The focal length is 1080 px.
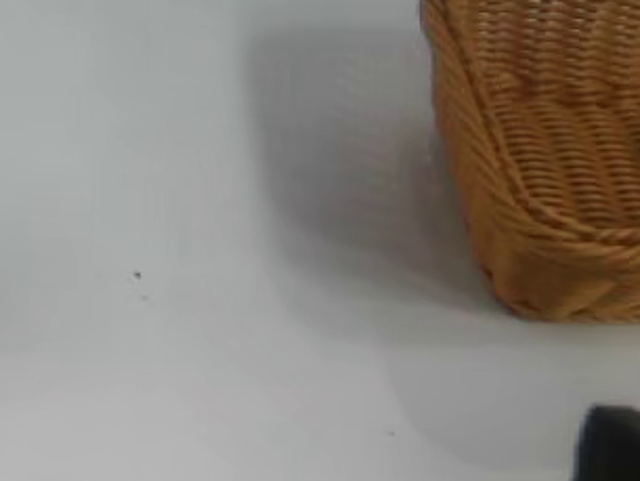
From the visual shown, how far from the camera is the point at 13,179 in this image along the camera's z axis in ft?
1.57

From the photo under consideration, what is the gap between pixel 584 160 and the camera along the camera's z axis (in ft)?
1.74

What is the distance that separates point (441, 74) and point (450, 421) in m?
0.14

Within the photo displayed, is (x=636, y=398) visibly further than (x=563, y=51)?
No

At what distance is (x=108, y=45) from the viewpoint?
54.9 cm

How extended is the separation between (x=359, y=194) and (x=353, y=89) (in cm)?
7.3

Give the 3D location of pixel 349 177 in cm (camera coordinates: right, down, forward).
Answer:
(1.4, -3.0, 51.7)

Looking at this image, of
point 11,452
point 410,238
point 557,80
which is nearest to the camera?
point 11,452

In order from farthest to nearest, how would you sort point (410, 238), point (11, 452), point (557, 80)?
point (557, 80) → point (410, 238) → point (11, 452)

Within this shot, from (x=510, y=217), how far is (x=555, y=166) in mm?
135

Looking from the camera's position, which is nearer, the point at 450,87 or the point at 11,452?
the point at 11,452

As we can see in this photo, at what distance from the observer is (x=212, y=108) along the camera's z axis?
0.53m

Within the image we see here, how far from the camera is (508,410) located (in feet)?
1.47

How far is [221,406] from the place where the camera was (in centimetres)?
42.3

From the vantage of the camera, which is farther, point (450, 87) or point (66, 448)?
point (450, 87)

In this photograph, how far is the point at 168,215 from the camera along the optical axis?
1.584 ft

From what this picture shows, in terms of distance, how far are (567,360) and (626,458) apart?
1.191 ft

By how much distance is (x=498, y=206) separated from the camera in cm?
40.7

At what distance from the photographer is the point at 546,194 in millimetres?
511

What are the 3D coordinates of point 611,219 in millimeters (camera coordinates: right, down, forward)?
(131, -9, 509)

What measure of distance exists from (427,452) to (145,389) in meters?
0.11

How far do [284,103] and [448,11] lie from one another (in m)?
0.10

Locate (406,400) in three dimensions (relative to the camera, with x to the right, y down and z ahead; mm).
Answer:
(34, 64, 441)
